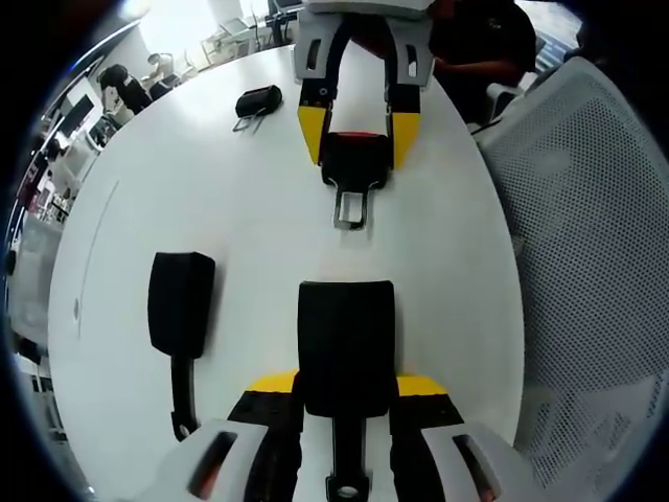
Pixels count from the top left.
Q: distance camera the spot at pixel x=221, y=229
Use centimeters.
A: Roughly 15.5 cm from the viewpoint.
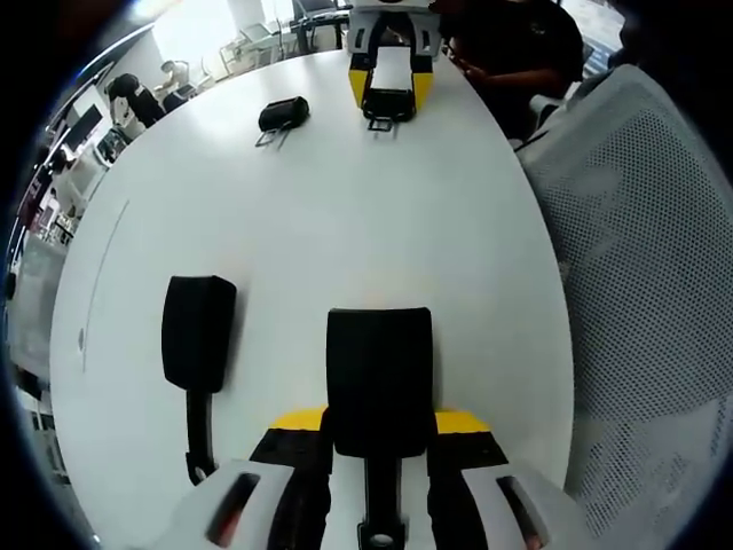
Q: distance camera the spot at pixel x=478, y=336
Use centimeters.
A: Roughly 13.2 cm from the viewpoint.
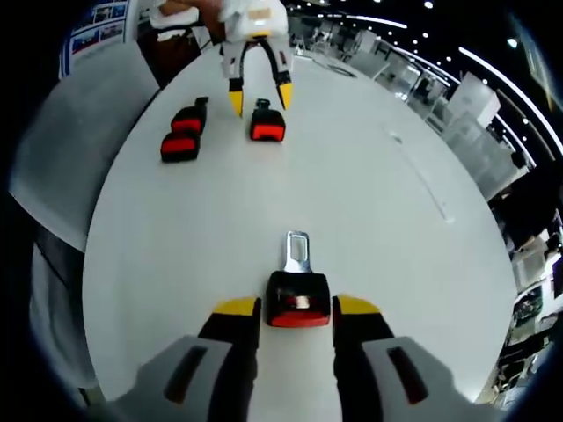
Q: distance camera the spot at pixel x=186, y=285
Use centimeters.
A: Roughly 13.8 cm from the viewpoint.
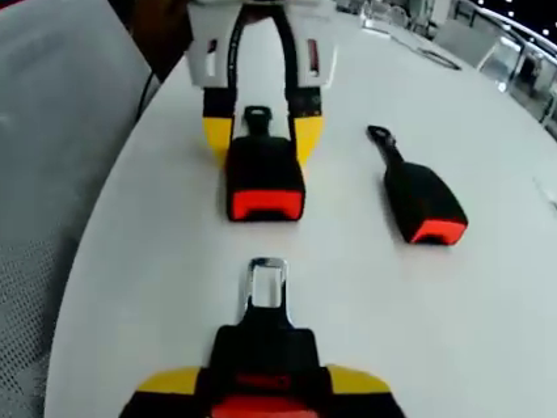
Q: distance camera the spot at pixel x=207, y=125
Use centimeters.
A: Roughly 18.7 cm from the viewpoint.
